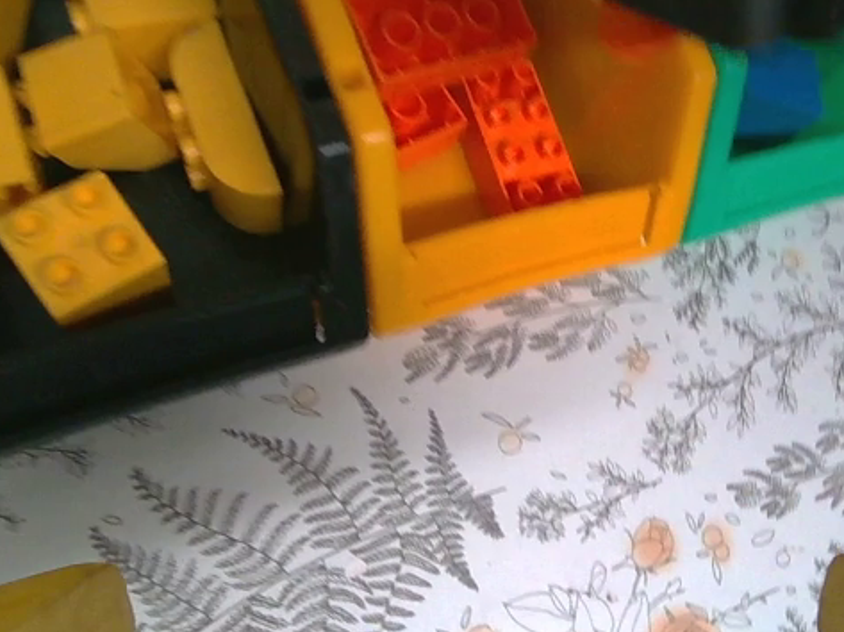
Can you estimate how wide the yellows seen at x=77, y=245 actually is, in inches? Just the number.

1.2

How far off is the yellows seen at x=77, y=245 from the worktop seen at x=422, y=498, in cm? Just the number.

12.9

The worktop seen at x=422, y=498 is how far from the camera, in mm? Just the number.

235

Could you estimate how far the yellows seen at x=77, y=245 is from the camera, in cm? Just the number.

18.4

